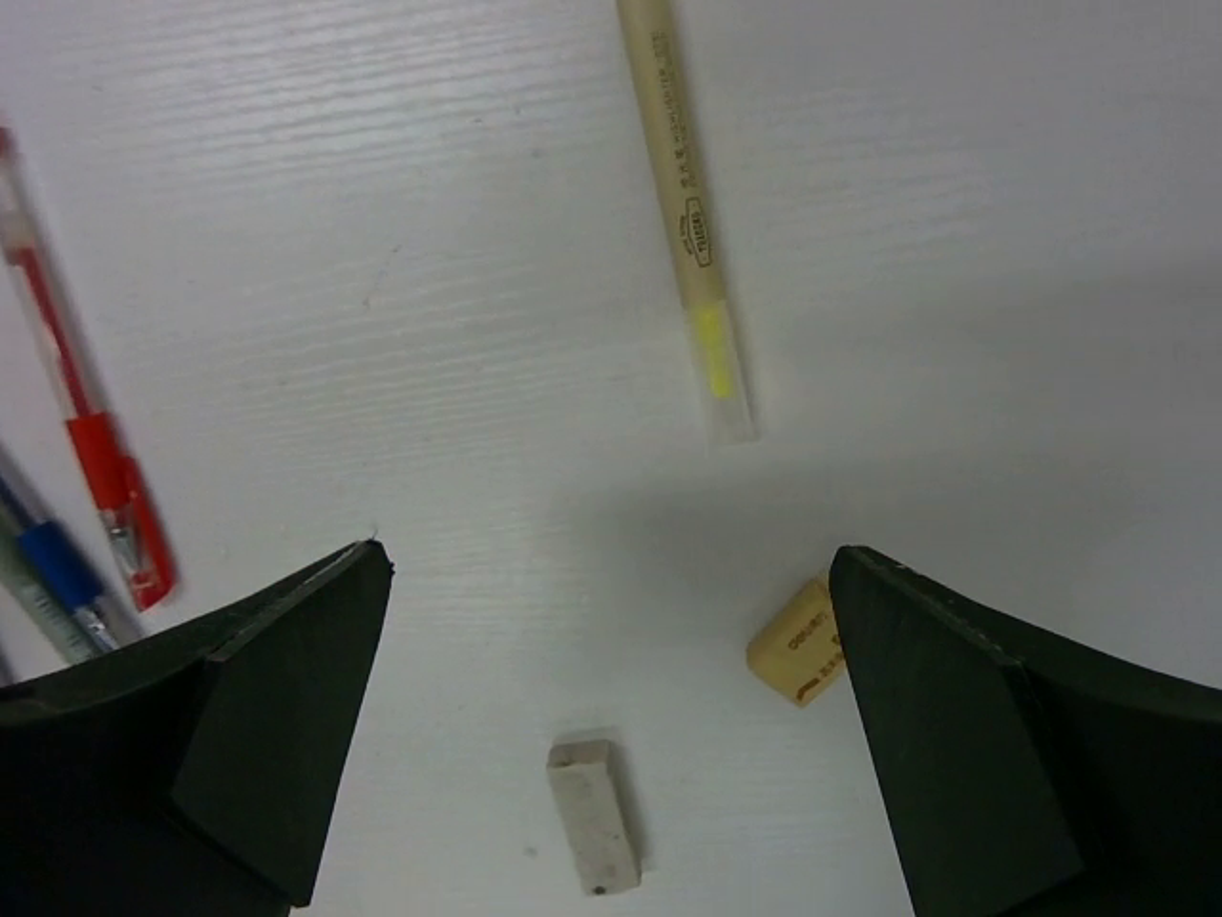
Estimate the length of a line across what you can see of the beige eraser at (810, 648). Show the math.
True size ~ 2.4 cm
Endpoints: (777, 615), (837, 675)
Size in pixels = sqrt((837 - 777)**2 + (675 - 615)**2) = 85 px
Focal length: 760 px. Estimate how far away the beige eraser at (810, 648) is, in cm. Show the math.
Distance = focal length * true size / size in pixels = 760 * 2.4 / 85 = 21.5 cm
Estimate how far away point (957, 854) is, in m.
0.095
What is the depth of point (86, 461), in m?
0.227
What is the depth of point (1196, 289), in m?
0.186
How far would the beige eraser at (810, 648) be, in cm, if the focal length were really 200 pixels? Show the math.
Distance = focal length * true size / size in pixels = 200 * 2.4 / 85 = 5.6 cm
